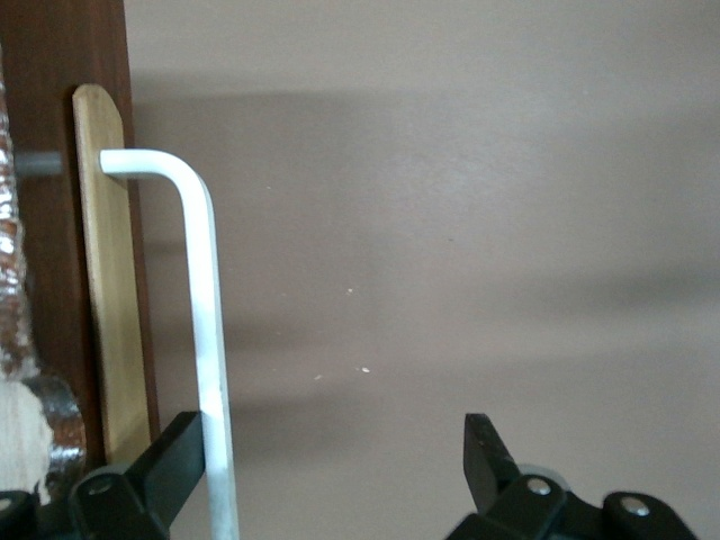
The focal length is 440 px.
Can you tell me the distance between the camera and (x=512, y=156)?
0.30 metres

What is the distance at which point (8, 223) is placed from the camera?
0.371 feet

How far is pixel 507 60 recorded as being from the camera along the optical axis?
29.2 centimetres

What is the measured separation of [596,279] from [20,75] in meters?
0.32

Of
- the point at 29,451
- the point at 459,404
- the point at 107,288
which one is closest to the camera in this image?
the point at 29,451

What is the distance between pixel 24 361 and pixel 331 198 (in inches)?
7.91

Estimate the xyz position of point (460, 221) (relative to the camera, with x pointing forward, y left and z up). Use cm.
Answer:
(29.6, -6.6, 3.7)

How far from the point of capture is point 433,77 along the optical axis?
0.29m

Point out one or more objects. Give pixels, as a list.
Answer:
- handle bar (208,338)

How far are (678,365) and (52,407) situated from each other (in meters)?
0.37

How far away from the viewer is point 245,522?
0.30m

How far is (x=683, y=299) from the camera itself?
311 mm

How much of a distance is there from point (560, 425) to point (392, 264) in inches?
6.61

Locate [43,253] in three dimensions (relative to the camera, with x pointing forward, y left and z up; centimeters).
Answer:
(12.5, 9.2, 0.6)

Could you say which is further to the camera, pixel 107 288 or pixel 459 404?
pixel 459 404

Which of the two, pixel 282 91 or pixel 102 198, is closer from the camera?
pixel 102 198

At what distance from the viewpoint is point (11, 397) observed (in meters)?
0.12

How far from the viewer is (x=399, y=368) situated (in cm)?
29.9
